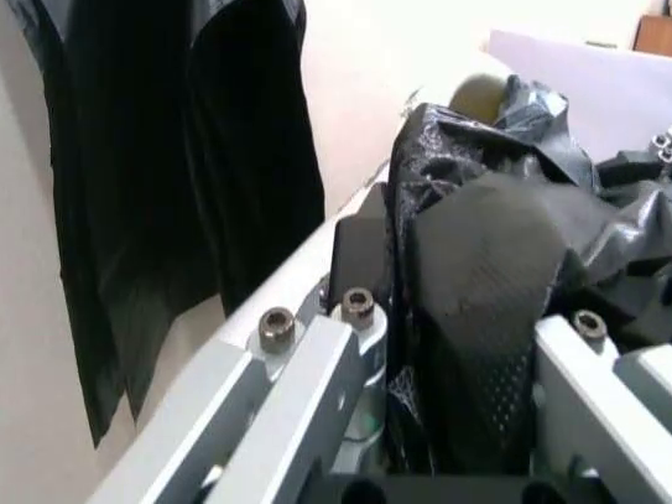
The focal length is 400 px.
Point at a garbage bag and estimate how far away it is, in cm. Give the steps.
Pixel: (161, 17)
Endpoints: (53, 171), (306, 111)
Size in the image = sqrt((306 - 53)^2 + (171 - 111)^2) = 260 px
Real size: about 17.9 cm
Distance from the camera = focal length * real size / size in the image = 400 * 17.9 / 260 = 27.5 cm
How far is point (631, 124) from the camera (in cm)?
60.9
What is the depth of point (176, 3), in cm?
27.0
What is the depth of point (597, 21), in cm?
111.9
